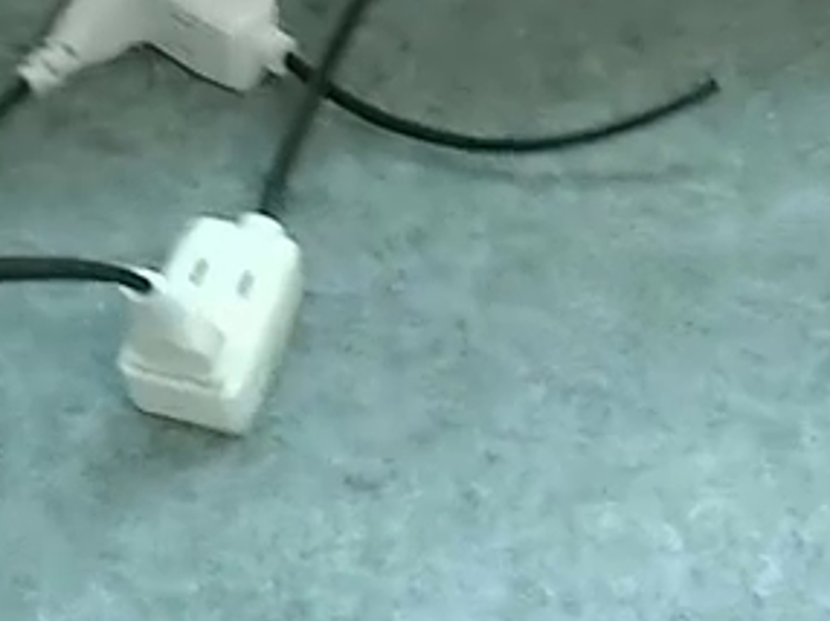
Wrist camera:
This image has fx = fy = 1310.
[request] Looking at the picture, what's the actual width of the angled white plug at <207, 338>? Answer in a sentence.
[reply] The physical width of the angled white plug at <207, 338> comes out to 38 millimetres.
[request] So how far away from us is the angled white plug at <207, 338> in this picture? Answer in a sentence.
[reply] From where the picture was taken, the angled white plug at <207, 338> is about 303 millimetres away.
